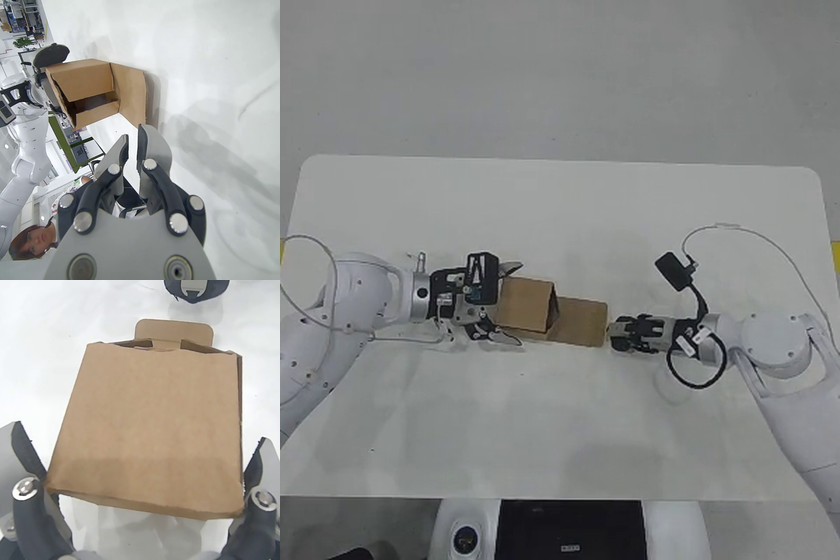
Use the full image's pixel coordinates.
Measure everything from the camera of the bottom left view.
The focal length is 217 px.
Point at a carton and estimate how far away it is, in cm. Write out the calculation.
Position in the image: (152, 427)
Endpoints: (69, 402), (241, 427)
Apparent span = √((241 - 69)² + (427 - 402)²) = 174 px
True span ≈ 7.7 cm
Depth = focal length · true span / apparent span = 217 · 7.7 / 174 = 9.6 cm
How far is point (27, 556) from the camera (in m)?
0.065
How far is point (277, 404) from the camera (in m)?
0.184
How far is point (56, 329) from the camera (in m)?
0.237
